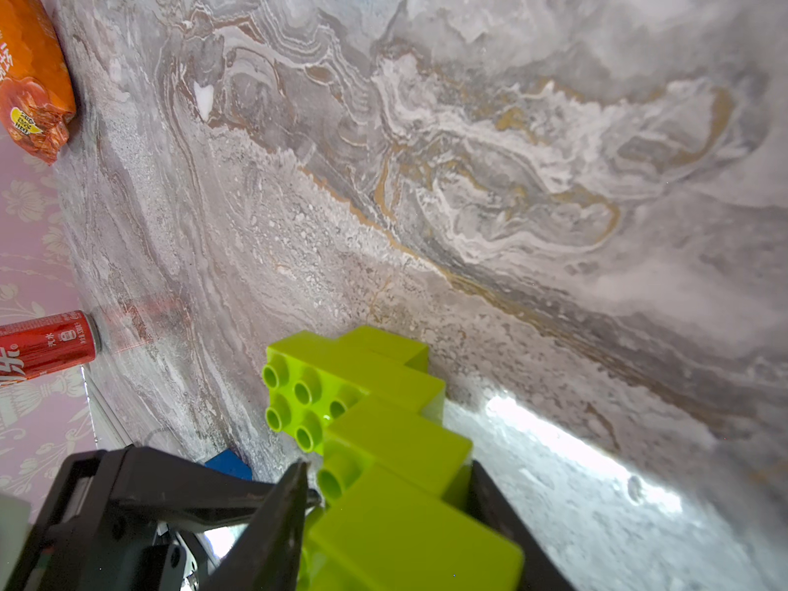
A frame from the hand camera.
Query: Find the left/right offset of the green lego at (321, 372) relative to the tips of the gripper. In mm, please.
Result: left 20 millimeters
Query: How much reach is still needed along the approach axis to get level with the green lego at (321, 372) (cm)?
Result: 2.6 centimeters
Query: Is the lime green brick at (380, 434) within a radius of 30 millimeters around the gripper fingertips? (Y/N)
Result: Y
